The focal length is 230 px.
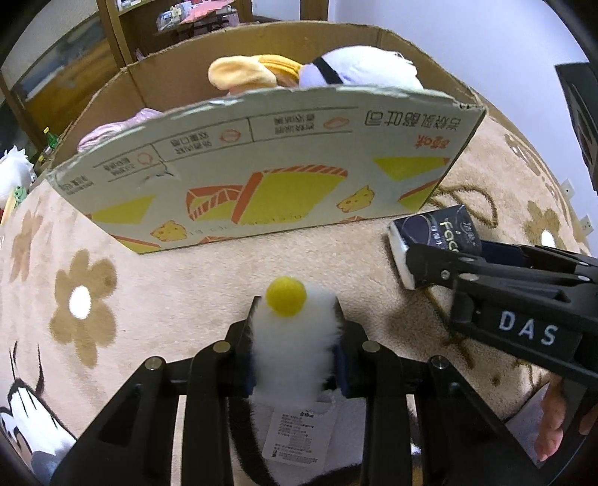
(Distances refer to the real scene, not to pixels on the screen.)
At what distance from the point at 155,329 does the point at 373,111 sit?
0.607ft

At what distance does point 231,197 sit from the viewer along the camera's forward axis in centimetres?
11.9

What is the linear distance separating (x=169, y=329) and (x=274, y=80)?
0.19m

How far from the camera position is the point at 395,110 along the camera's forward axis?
0.08m

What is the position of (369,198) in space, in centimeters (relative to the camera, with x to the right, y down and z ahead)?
(4.7, -3.0, 14.1)

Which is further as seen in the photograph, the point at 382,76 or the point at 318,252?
the point at 318,252

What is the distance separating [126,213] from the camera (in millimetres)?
110

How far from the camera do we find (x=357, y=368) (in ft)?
0.23

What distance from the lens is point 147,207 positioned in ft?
0.36

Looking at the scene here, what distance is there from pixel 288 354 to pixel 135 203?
110 mm

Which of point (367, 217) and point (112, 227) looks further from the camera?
point (367, 217)

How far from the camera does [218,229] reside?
0.15 metres

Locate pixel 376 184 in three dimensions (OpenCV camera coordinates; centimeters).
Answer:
(4.8, -3.6, 12.8)

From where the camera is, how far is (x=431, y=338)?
5.20 inches

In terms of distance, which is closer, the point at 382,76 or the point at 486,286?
the point at 486,286

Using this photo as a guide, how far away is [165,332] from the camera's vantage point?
0.14 metres

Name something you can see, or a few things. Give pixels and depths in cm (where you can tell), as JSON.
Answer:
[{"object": "yellow plush", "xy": [246, 73], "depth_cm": 12.2}, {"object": "white fluffy plush toy", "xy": [295, 347], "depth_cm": 7.7}, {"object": "open cardboard box", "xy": [261, 175], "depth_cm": 10.8}, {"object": "dark cabinet", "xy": [579, 111]}]

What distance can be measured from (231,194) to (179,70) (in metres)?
0.15
